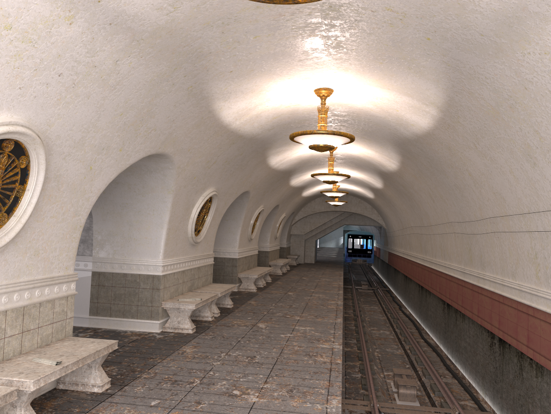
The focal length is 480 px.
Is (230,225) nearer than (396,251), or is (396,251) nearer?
(230,225)

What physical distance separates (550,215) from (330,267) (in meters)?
20.4

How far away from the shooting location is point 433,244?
1308 centimetres

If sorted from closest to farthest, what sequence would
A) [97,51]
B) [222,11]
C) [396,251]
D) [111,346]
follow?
[97,51], [222,11], [111,346], [396,251]

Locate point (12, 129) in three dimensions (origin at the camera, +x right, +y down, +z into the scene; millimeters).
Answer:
(-2103, -618, 3818)

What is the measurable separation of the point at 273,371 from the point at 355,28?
4.27 meters

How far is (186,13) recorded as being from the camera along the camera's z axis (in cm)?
435

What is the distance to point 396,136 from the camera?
910 cm

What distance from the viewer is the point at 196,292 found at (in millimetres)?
9639

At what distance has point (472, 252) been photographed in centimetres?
916

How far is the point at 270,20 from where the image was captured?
490cm

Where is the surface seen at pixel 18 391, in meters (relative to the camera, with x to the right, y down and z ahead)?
(-2.14, 1.53, 3.96)

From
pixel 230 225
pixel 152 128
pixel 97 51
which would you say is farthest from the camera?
pixel 230 225

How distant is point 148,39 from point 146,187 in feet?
12.7

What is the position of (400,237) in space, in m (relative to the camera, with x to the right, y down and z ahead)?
(5.37, 1.31, 20.49)

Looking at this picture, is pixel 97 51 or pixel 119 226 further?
pixel 119 226

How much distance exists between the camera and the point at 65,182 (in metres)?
5.00

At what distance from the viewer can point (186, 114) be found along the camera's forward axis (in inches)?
252

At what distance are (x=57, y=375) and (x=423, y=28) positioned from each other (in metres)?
4.69

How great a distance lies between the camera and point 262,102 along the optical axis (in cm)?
749

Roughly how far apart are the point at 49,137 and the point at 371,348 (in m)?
9.80

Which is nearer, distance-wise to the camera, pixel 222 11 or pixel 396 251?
pixel 222 11

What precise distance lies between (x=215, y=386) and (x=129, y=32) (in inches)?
152
